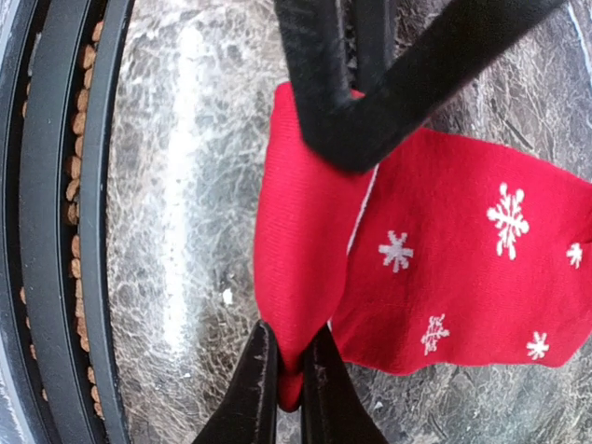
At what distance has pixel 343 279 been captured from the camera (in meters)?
0.085

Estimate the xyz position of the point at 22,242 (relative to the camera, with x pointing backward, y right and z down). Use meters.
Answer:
(-0.087, -0.100, 0.007)

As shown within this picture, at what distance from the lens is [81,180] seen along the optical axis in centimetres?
8.8

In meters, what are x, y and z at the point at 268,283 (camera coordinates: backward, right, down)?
(-0.074, -0.007, 0.014)

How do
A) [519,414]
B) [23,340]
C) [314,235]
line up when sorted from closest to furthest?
[314,235] → [23,340] → [519,414]

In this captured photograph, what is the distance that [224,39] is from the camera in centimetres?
8.8

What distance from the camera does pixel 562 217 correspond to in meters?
0.100

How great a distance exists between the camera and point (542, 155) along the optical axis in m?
0.101

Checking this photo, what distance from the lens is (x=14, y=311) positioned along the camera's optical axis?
91 millimetres

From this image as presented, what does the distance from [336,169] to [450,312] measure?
67mm

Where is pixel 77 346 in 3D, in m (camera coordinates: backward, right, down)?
(-0.098, -0.085, 0.049)

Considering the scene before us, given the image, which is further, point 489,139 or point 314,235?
point 489,139

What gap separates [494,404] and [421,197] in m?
0.107

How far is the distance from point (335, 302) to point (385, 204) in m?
0.032

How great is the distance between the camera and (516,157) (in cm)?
9.5

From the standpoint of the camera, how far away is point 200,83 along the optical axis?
0.291 feet

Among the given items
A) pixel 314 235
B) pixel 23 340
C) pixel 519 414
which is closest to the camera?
pixel 314 235

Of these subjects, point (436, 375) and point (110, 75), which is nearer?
point (110, 75)

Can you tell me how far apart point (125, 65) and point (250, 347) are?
3.66 inches

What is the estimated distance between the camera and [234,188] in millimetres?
93

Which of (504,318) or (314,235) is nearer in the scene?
(314,235)

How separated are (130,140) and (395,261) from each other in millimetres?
90

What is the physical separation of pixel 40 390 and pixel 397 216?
161mm
